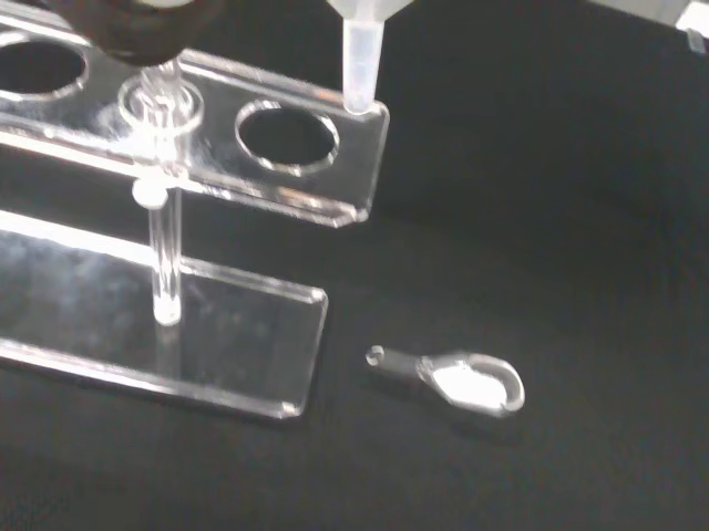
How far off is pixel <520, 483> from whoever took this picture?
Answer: Looks like 16.8 inches.
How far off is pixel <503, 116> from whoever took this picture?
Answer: Looks like 25.3 inches.
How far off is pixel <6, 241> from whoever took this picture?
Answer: Looks like 17.8 inches.
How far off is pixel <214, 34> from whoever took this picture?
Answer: Looks like 24.5 inches.
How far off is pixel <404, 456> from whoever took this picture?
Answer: Looks like 16.6 inches.
